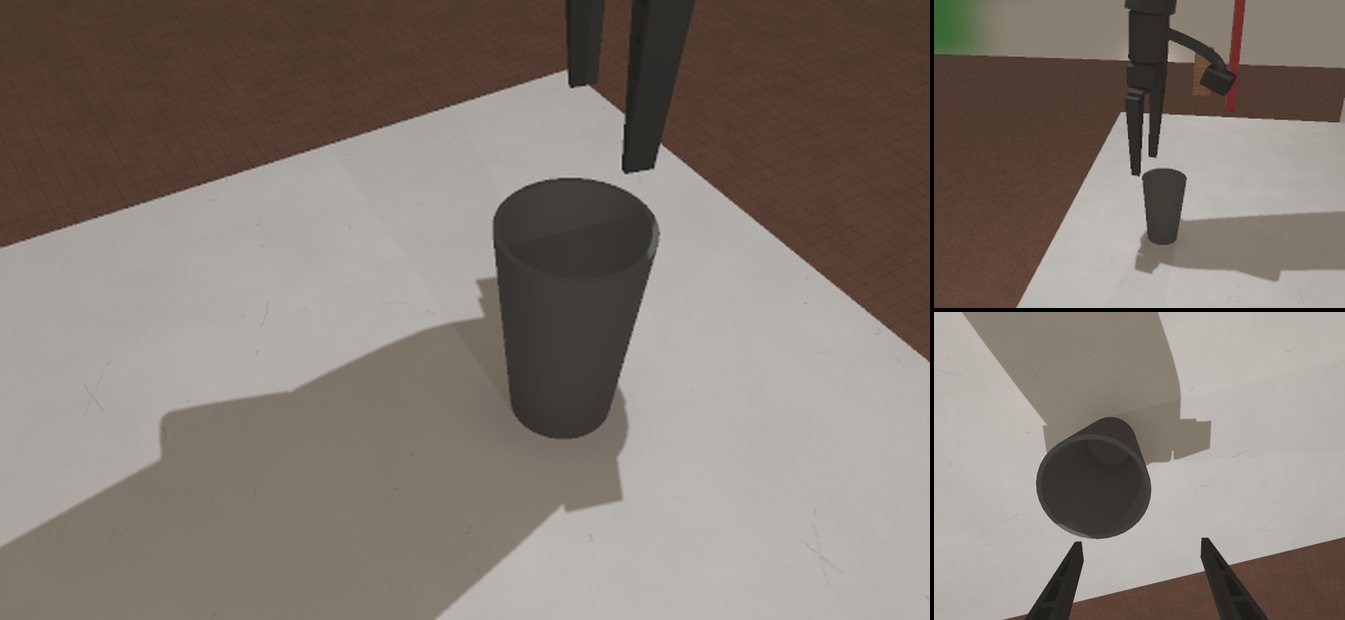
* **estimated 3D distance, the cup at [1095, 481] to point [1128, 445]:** 8.7 cm
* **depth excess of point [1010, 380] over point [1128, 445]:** 8.8 cm
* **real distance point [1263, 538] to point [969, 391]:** 33.6 cm
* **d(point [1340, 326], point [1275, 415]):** 8.8 cm
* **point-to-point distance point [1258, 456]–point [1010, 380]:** 24.8 cm
